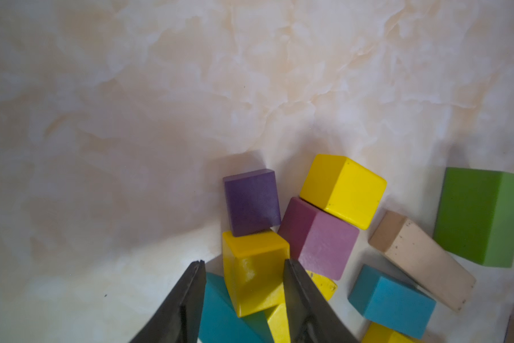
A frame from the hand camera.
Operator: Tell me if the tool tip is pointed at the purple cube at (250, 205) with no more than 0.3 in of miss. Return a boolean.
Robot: False
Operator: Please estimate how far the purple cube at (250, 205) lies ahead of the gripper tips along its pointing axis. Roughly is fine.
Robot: 1 in
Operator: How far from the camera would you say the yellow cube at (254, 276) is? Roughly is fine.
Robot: 4 in
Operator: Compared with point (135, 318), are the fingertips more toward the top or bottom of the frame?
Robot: Top
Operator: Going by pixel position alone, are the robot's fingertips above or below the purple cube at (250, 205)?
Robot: Below
